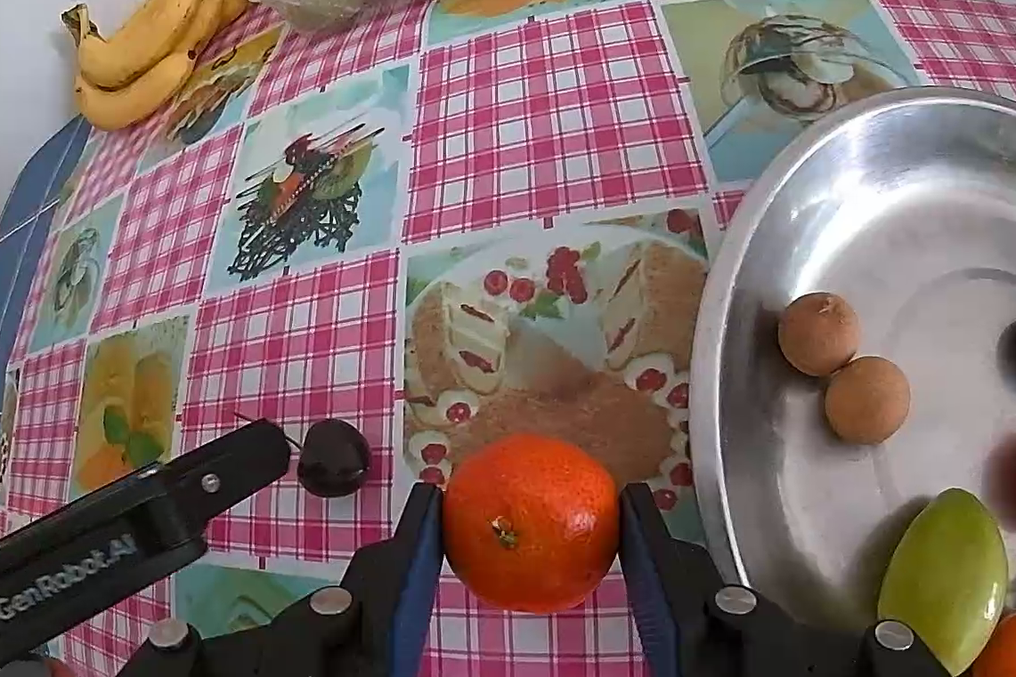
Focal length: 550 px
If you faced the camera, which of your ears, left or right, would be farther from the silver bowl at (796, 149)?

Right

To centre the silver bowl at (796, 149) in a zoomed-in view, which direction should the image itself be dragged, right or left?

Left

